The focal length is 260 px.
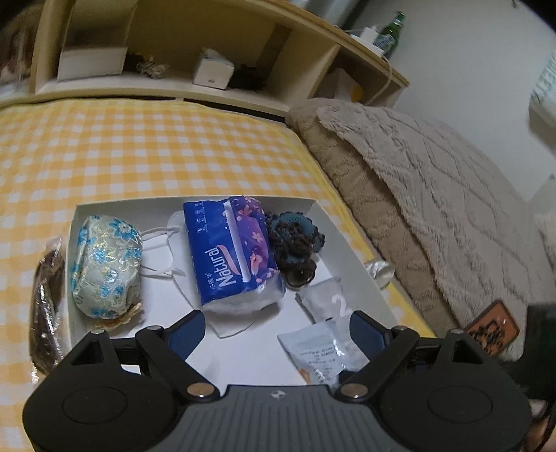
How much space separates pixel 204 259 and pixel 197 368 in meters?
0.100

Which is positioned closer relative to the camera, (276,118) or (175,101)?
(175,101)

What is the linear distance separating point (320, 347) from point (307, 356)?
0.062 ft

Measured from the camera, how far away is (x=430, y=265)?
404mm

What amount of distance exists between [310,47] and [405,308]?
73.1 centimetres

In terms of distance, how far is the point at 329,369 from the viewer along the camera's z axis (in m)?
0.240

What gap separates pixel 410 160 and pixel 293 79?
0.469m

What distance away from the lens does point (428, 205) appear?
0.409 meters

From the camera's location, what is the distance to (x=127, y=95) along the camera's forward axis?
418mm

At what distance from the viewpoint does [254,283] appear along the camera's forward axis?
0.755 feet

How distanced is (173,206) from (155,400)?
252 millimetres

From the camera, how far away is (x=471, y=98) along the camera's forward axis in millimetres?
519

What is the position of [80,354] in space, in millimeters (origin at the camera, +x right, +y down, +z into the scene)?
(-68, 35, 66)

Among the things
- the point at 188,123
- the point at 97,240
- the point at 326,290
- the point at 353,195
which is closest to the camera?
the point at 97,240

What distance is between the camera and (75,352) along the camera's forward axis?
6.6cm

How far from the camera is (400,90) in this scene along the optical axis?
0.717 metres

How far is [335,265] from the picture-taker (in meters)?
0.358

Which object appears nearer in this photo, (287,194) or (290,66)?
(287,194)

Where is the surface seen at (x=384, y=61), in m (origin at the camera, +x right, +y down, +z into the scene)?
(0.336, -0.599, 0.593)

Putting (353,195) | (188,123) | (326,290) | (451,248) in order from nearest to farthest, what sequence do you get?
1. (326,290)
2. (451,248)
3. (188,123)
4. (353,195)

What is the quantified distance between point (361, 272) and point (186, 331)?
0.848ft

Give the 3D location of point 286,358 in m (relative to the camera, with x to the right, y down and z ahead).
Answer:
(0.009, 0.108, 0.251)

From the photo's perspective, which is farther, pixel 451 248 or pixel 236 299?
pixel 451 248
